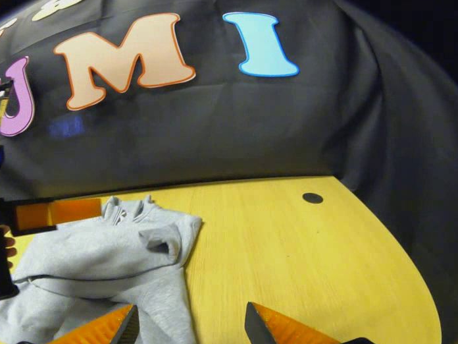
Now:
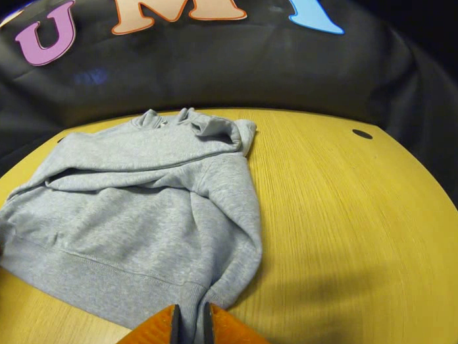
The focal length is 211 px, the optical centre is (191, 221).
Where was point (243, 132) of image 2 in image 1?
[185, 235]
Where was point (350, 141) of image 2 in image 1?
[298, 215]
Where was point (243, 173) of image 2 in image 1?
[175, 292]
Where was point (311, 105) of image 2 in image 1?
[264, 171]
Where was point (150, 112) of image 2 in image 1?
[111, 201]
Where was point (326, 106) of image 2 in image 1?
[279, 169]
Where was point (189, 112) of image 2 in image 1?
[144, 204]
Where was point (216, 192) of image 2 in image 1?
[153, 316]
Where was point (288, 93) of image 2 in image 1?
[240, 164]
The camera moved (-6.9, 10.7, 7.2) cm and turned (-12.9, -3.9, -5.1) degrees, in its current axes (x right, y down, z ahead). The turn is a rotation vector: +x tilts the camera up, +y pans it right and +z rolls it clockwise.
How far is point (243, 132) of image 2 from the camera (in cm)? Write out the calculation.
Match in image 1: (185, 235)
Lens distortion: too large to triangulate
Depth by eye ≈ 32.0 cm
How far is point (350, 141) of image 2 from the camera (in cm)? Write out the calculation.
Match in image 1: (298, 215)
Lens distortion: too large to triangulate
Depth by eye ≈ 32.4 cm
